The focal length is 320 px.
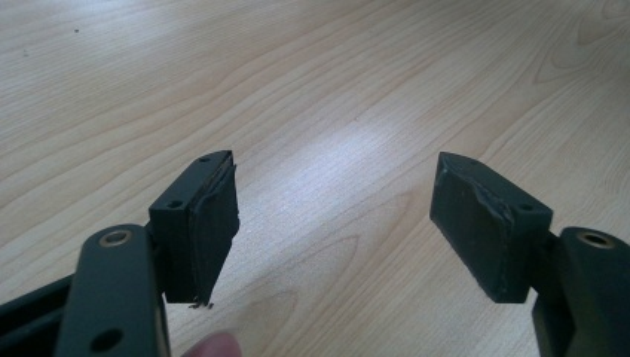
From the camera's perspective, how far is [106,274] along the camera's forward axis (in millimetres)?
61

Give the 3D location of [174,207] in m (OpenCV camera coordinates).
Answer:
(-0.032, 0.006, 0.073)

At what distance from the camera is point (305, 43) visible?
0.724 feet

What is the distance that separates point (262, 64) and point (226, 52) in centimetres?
2.5

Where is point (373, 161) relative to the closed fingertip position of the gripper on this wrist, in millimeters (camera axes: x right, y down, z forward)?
(28, -5, 71)

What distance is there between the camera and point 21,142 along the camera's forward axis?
16.3 centimetres

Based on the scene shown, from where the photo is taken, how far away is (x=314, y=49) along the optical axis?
219 millimetres

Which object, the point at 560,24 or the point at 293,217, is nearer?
the point at 293,217

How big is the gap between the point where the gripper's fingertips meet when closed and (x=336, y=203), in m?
0.059

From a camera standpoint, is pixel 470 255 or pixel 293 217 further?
pixel 293 217

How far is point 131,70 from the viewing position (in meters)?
0.194

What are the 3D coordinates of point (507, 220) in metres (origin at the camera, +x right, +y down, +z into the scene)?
(0.045, 0.010, 0.075)

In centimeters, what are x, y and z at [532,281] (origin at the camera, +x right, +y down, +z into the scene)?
(5.1, 2.4, 7.5)

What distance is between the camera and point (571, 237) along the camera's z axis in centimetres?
6.8

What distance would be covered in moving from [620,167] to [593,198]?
3.5cm

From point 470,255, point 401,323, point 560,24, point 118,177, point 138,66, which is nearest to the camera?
point 470,255

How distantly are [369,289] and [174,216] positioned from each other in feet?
0.330

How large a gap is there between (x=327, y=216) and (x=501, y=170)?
106 mm

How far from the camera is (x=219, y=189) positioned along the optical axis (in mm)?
88

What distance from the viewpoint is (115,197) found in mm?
154

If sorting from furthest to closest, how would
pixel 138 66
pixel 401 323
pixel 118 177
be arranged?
pixel 138 66 → pixel 118 177 → pixel 401 323

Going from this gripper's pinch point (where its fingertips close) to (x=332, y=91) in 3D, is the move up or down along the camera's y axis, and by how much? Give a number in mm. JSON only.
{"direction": "up", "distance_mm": 50}

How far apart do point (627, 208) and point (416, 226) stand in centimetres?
12.5

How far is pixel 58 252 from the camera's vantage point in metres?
0.139

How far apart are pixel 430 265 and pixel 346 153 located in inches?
2.81

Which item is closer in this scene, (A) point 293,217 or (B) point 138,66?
(A) point 293,217

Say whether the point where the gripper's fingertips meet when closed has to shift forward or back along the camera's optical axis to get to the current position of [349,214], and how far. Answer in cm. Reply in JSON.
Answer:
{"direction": "forward", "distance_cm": 5.4}
